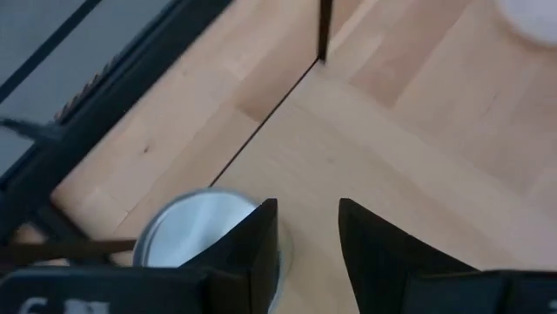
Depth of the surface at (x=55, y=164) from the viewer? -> approx. 11.2 in
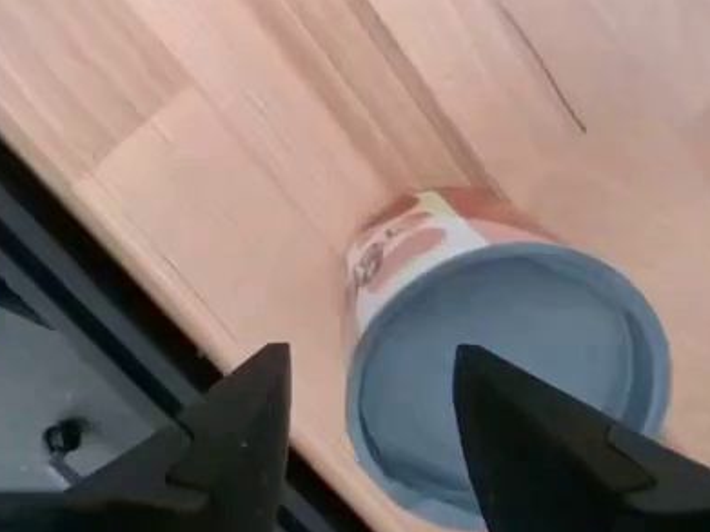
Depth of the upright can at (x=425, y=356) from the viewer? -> approx. 4.6 in
